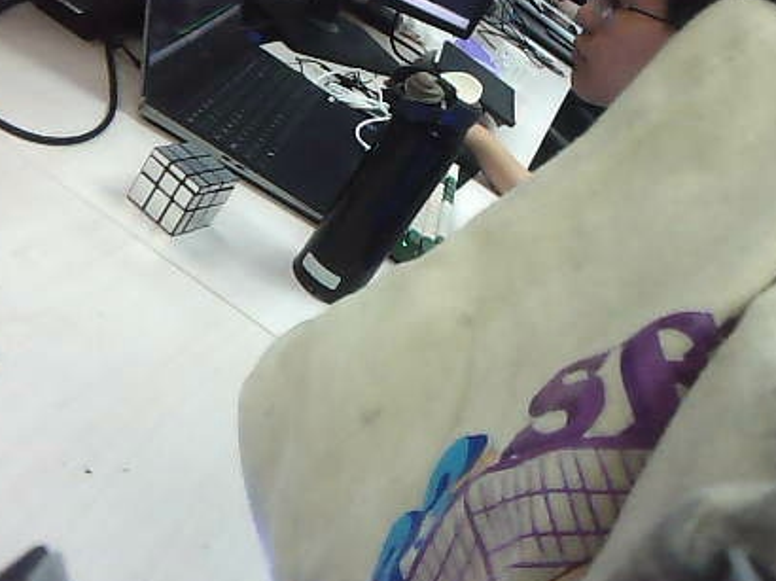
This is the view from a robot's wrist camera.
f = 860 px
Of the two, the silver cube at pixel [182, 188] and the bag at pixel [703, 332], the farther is the silver cube.
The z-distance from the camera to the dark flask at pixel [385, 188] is 798 mm.
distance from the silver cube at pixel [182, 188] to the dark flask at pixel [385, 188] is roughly 180 mm
